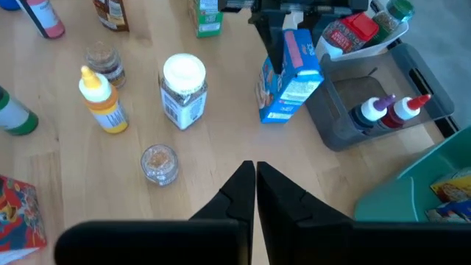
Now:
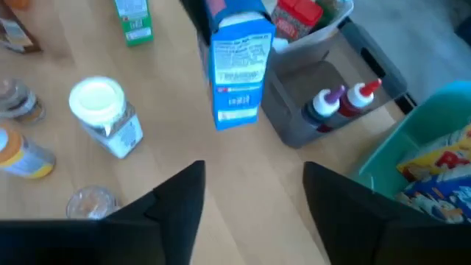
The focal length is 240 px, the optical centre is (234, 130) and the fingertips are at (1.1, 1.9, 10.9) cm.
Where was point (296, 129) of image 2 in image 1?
[340, 130]
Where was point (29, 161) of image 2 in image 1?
[116, 115]
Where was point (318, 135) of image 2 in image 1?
[360, 139]
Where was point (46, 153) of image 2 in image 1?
[125, 113]
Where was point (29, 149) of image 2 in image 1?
[119, 105]
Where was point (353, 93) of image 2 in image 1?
[400, 105]
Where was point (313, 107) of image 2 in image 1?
[360, 111]
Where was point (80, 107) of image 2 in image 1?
[171, 74]
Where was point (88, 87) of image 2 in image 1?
[179, 60]
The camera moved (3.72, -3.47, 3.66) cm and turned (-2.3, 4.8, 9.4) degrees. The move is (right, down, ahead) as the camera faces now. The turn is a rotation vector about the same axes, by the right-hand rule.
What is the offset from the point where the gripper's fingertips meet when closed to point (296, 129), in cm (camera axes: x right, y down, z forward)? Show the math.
In image 1: (340, 130)
Lens distortion: small
Corrected for the turn = (340, 130) rotated by (2.3, -4.8, -9.4) degrees = (315, 105)
Disparity in y = 105 − 129 = -24 px
Pixels from centre = 105 − 130 = -25 px
Depth = (focal length × move down − pixels from centre × move ahead) ÷ disparity = (240 × (-3.47) − (-25) × 3.66) ÷ (-24) = (-832.8 − (-91.5)) ÷ (-24) = -741.3 ÷ (-24) = 30.9 cm
Right of the camera = (x − centre x) × depth ÷ focal length = (296 − 234) × 30.9 ÷ 240 = 8.0 cm
Down from the camera = (y − centre y) × depth ÷ focal length = (129 − 130) × 30.9 ÷ 240 = -0.1 cm
From the fingertips = (right, down, depth) − fingertips = (8.0, -0.1, 30.9) − (1.1, 1.9, 10.9) = (6.9, -2.0, 20.0) cm
Between the fingers? no
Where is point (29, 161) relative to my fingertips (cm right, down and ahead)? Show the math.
In image 1: (116, 115)
Lens distortion: small
Corrected for the turn = (116, 115) rotated by (2.3, -4.8, -9.4) degrees = (88, 127)
Disparity in x = 88 − 29 = 59 px
Pixels from centre = 88 − 234 = -146 px
Depth = (focal length × move right − pixels from centre × move ahead) ÷ disparity = (240 × 3.72 − (-146) × 3.66) ÷ 59 = (892.8 − (-534.36)) ÷ 59 = 1427.16 ÷ 59 = 24.2 cm
Right of the camera ≈ -21.0 cm
Down from the camera ≈ 3.1 cm
From the fingertips = (right, down, depth) − fingertips = (-21.0, 3.1, 24.2) − (1.1, 1.9, 10.9) = (-22.1, 1.2, 13.3) cm
Between the fingers? no
